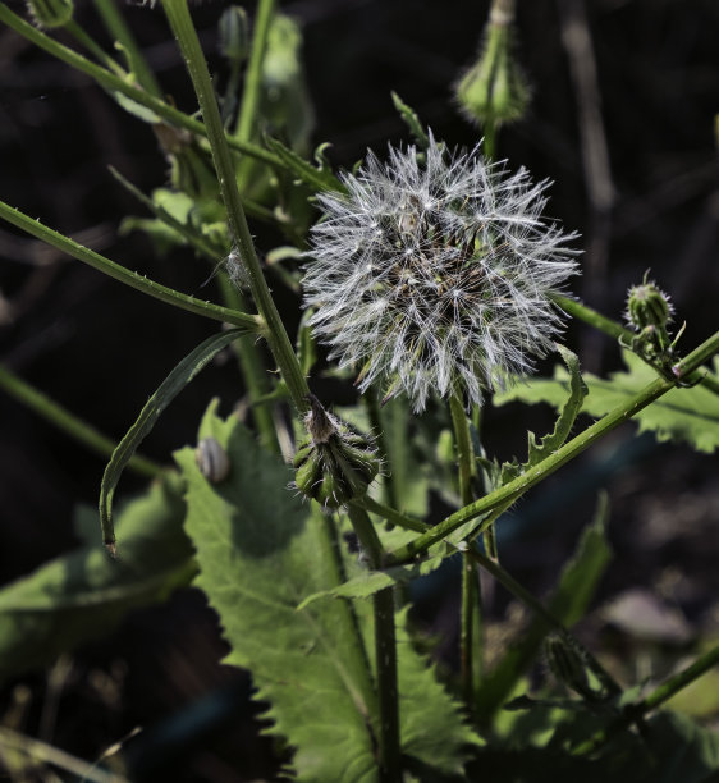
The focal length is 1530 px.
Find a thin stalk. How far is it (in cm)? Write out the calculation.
Location: (467, 563)
Edge pixels: (454, 394), (470, 706)
Span in the image = √((470 − 454)² + (706 − 394)²) = 312 px
True span ≈ 4.7 cm
Depth = focal length × true span ÷ span in the image = 1530 × 4.7 ÷ 312 = 23.0 cm
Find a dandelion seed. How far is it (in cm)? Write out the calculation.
Location: (436, 273)
Edge pixels: (306, 270), (575, 273)
Span in the image = √((575 − 306)² + (273 − 270)²) = 269 px
True span ≈ 3.6 cm
Depth = focal length × true span ÷ span in the image = 1530 × 3.6 ÷ 269 = 20.5 cm
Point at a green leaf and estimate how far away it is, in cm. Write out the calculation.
Location: (314, 637)
Edge pixels: (201, 425), (434, 768)
Span in the image = √((434 − 201)² + (768 − 425)²) = 415 px
True span ≈ 6.6 cm
Depth = focal length × true span ÷ span in the image = 1530 × 6.6 ÷ 415 = 24.3 cm
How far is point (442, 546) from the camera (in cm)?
20.3
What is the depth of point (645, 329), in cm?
19.0
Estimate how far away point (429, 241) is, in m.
0.21
